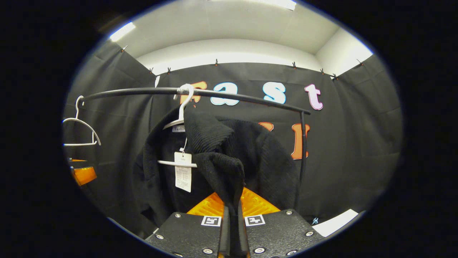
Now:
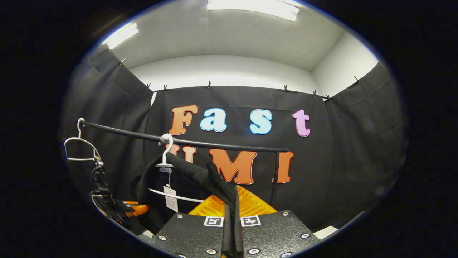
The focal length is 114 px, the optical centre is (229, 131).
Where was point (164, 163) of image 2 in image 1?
[180, 119]
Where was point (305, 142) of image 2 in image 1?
[319, 115]
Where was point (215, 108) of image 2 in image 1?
[226, 82]
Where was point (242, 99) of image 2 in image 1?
[252, 73]
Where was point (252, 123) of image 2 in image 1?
[265, 95]
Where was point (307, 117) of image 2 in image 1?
[318, 92]
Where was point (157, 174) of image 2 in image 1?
[168, 139]
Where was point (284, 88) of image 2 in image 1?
[292, 65]
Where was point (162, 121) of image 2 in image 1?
[168, 103]
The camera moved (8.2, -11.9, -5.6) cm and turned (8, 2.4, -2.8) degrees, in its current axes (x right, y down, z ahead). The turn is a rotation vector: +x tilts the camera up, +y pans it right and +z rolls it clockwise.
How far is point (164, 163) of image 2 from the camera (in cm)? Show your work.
Match in image 1: (180, 119)
Lens distortion: too large to triangulate
Depth ≈ 29.1 cm
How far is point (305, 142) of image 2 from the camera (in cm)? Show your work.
Match in image 1: (319, 115)
Lens distortion: too large to triangulate
Depth ≈ 89.3 cm
